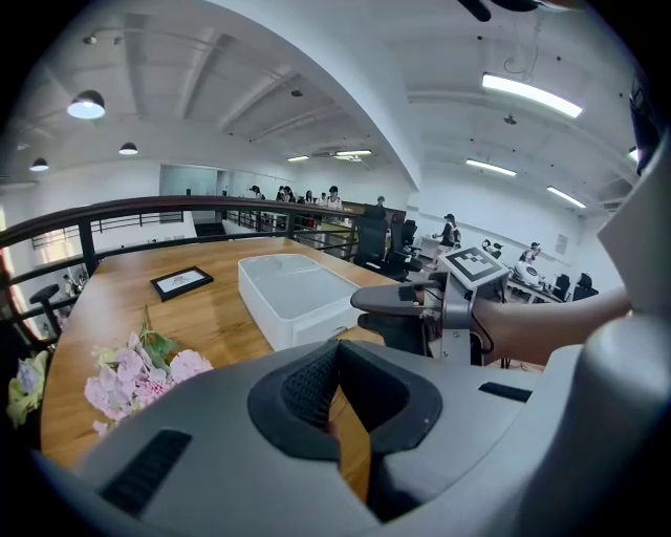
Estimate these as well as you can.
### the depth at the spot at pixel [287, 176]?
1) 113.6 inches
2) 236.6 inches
2)

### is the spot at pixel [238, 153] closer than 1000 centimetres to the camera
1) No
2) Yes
2)

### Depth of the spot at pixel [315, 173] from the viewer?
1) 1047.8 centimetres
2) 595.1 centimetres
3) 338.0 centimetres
2)

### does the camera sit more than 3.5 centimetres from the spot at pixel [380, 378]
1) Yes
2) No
1)

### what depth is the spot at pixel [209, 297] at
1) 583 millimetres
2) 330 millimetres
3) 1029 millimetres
2)

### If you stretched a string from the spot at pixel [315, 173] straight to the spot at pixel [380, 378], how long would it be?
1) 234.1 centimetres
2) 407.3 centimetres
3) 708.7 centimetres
3)

